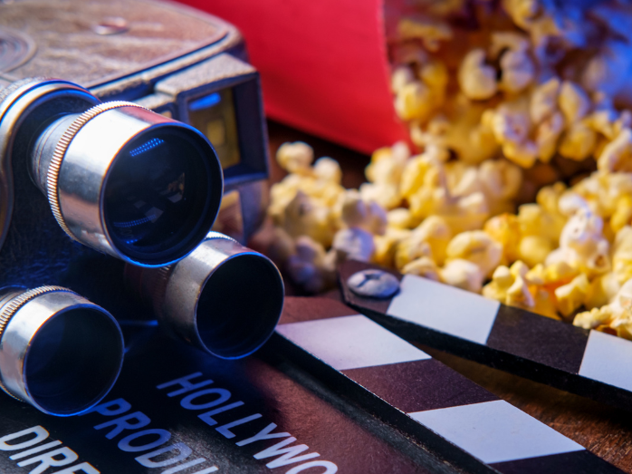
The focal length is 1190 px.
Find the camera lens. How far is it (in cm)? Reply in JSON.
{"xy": [129, 181], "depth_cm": 23.7}
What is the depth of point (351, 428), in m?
0.245
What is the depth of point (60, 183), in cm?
22.6
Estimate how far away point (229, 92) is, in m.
0.297
